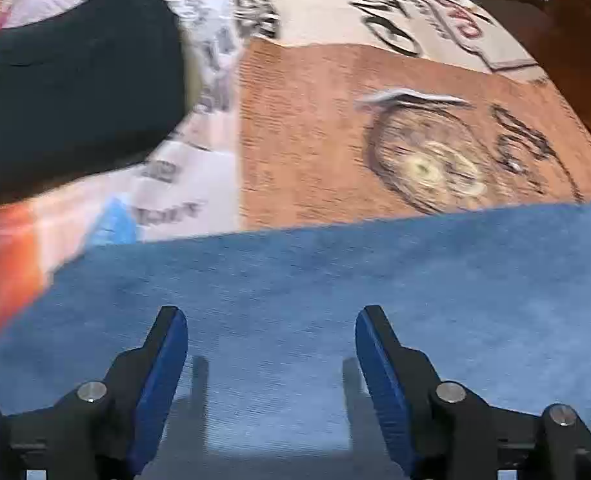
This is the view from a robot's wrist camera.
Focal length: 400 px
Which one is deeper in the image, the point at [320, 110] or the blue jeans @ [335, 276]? the point at [320, 110]
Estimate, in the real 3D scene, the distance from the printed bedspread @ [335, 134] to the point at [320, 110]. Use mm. approx. 26 mm
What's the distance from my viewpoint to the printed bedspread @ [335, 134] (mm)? approx. 279 mm
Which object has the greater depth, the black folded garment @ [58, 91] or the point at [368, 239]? the black folded garment @ [58, 91]
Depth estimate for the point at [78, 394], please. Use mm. approx. 70 mm
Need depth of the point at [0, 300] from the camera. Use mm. approx. 202 mm
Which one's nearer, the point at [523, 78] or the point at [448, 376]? the point at [448, 376]
